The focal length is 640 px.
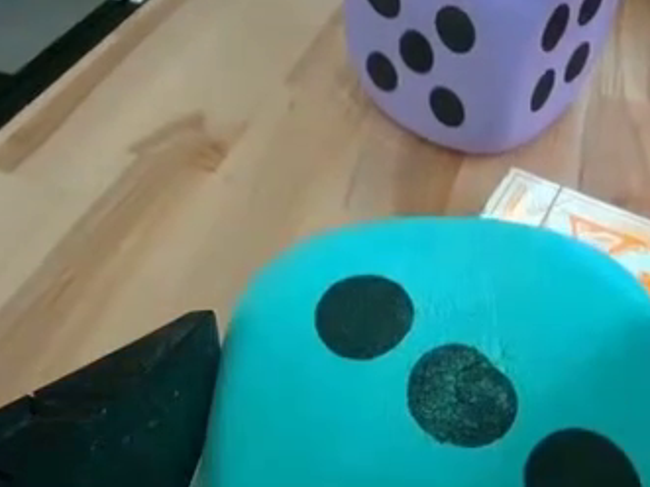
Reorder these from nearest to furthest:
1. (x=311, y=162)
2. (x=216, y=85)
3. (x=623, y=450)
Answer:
(x=623, y=450)
(x=311, y=162)
(x=216, y=85)

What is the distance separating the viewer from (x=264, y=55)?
307mm

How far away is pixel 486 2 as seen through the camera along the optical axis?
0.656 feet

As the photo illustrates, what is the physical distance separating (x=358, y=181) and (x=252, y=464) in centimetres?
16.4

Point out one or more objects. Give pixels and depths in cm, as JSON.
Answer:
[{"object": "teal die", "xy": [454, 385], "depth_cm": 9.7}, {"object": "purple die", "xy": [487, 8], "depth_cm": 20.1}]

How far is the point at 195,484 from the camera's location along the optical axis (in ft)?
0.326

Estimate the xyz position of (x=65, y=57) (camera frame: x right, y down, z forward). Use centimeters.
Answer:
(-11.8, -8.6, 31.0)

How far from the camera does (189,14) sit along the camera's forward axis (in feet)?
1.100

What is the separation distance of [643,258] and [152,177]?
0.179 meters

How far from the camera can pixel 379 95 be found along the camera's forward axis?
25.7cm

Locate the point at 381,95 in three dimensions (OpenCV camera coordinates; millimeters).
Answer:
(23, -59, 255)

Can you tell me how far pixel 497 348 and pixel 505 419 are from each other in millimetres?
12

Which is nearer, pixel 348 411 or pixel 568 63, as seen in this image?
pixel 348 411

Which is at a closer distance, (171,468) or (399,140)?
(171,468)

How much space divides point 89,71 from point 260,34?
80mm

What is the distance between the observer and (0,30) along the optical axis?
1.878 meters

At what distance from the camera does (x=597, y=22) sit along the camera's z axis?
0.767 ft

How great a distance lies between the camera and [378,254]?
0.114 meters
